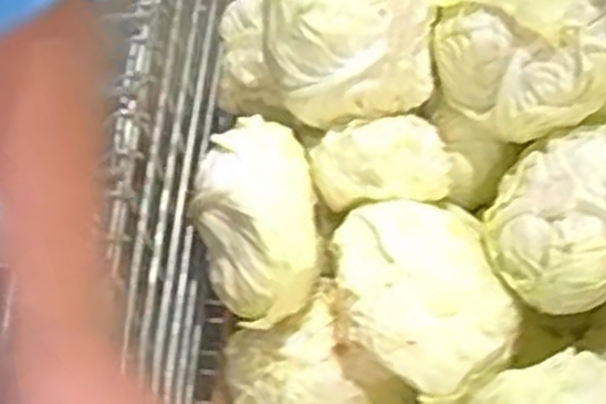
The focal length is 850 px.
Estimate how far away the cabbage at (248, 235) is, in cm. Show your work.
Opposite edges: (239, 119), (281, 322)
Actual span ≈ 17.2 cm
Apparent span = √((281 - 239)² + (322 - 119)²) = 207 px
Distance = focal length × actual span / apparent span = 850 × 17.2 / 207 = 70.6 cm
